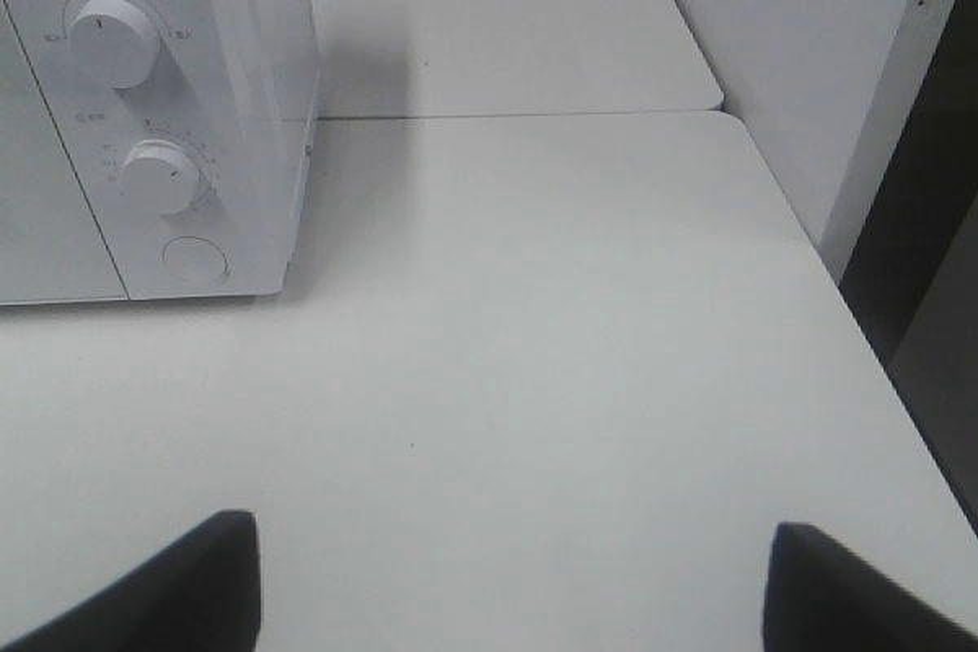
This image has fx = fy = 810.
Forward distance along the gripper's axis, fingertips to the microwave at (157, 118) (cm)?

34.0 centimeters.

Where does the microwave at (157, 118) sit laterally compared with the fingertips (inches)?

Left by 7.1 inches.

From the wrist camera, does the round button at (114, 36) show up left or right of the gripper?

Left.

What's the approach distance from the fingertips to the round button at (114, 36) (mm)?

306 millimeters.

